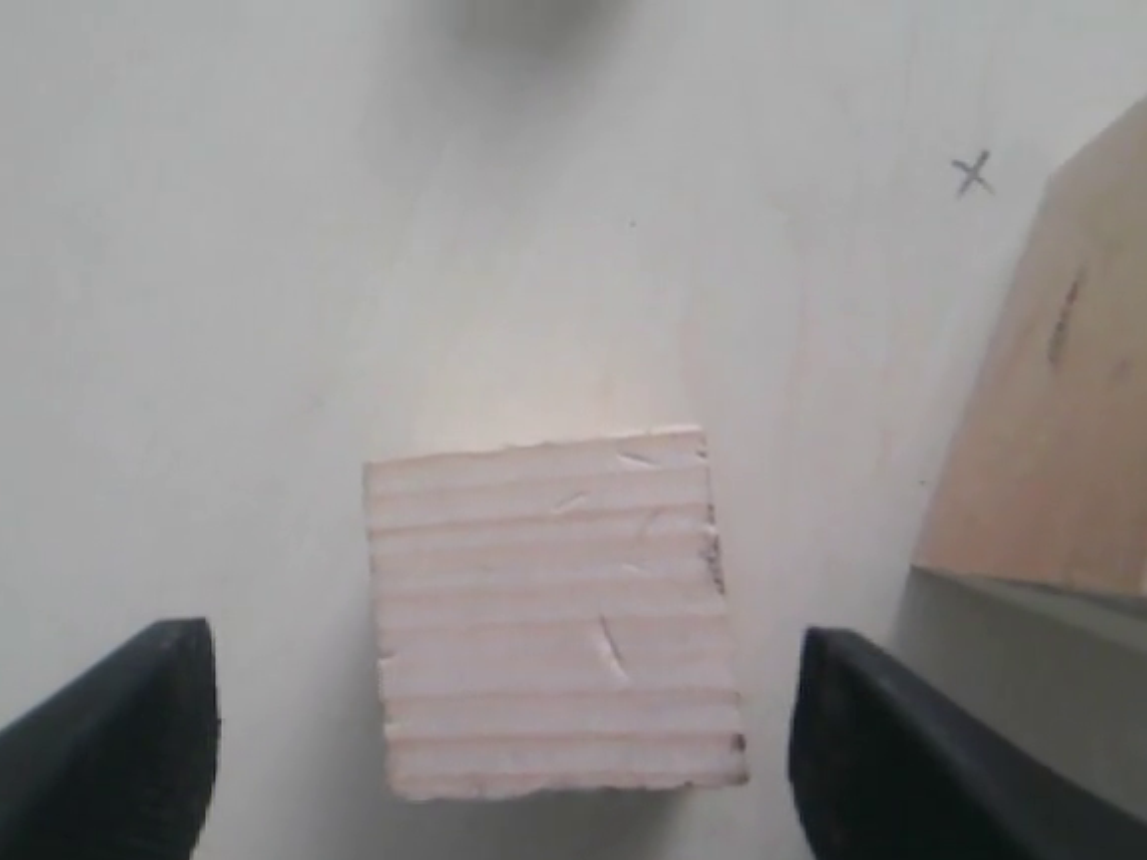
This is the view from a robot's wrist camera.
**What would you say the width of the wood cube near (545, 577) is?**
The wood cube near (545, 577) is roughly 4.8 centimetres across.

**Checking: how far is the wood cube near (545, 577) from my camera right now?**
Along the camera's viewing axis, the wood cube near (545, 577) is 13.7 centimetres out.

